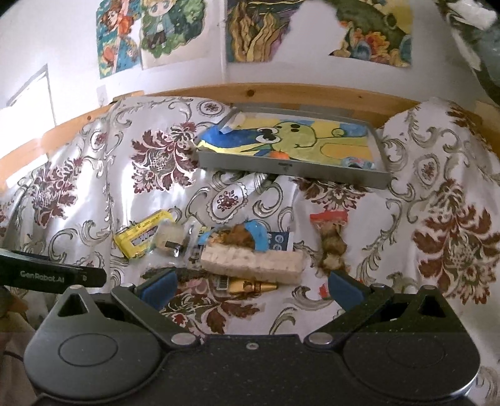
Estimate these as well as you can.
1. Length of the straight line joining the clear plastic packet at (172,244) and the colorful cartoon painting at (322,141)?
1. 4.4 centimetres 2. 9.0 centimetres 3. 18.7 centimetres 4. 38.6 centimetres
4. 38.6 centimetres
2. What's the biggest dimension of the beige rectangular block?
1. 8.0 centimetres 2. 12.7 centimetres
2. 12.7 centimetres
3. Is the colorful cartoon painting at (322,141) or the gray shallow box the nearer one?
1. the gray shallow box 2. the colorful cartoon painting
1. the gray shallow box
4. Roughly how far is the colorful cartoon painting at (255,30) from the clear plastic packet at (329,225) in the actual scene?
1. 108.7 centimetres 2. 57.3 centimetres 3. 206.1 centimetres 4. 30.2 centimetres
2. 57.3 centimetres
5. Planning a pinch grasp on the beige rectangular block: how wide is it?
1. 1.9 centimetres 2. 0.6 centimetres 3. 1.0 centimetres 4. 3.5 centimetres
4. 3.5 centimetres
